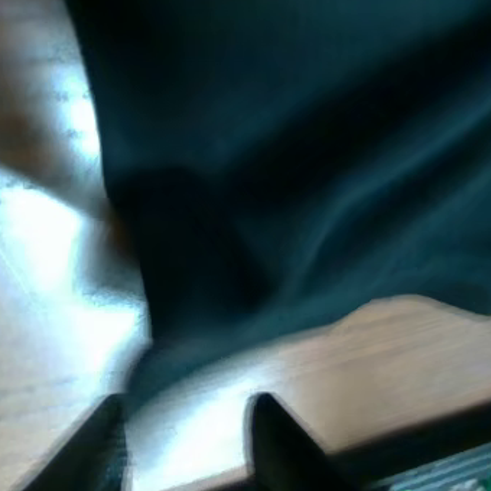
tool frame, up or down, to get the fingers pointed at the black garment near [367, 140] The gripper should go up.
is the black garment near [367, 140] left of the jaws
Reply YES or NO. NO
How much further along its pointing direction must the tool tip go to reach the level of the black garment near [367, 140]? The black garment near [367, 140] is 49 mm ahead.
